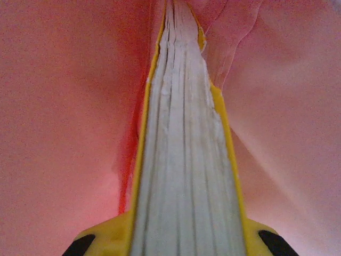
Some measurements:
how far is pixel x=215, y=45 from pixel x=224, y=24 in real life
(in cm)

1.4 cm

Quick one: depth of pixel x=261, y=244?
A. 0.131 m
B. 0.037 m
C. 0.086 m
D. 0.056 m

D

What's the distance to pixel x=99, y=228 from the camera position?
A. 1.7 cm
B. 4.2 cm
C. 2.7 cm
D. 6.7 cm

D

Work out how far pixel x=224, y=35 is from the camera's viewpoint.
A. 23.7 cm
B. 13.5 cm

B

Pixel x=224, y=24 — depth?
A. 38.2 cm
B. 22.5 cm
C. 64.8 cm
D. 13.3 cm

D

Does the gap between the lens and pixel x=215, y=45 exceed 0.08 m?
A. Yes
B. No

A

